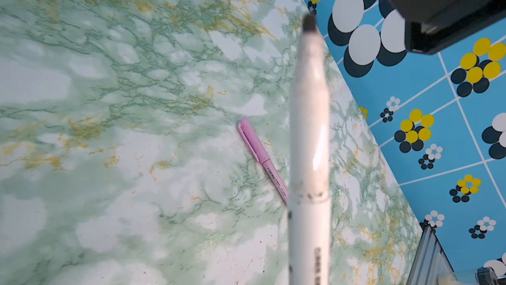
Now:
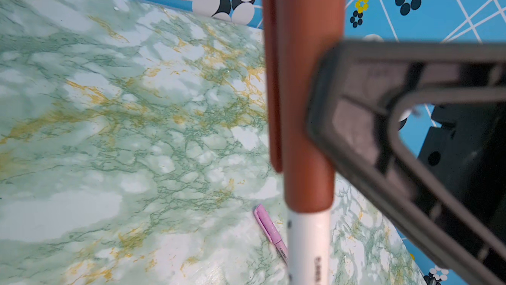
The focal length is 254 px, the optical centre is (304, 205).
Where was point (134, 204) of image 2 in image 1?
[88, 90]
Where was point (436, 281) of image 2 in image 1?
[431, 228]
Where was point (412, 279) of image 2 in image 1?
[407, 223]
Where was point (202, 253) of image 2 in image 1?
[176, 159]
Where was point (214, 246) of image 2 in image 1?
[190, 154]
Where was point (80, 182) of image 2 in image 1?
[12, 50]
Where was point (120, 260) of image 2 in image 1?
[71, 149]
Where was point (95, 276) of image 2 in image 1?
[39, 162]
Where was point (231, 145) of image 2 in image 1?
[209, 50]
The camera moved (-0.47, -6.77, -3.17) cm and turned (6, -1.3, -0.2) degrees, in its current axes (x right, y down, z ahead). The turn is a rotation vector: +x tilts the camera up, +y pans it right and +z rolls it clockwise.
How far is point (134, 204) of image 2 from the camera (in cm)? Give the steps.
Same point in image 1: (88, 90)
Lens distortion: small, but non-square pixels can throw off triangulation
Depth by eye ≈ 26.1 cm
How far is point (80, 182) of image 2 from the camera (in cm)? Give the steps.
Same point in image 1: (12, 50)
Lens distortion: small, but non-square pixels can throw off triangulation
Depth by eye ≈ 23.6 cm
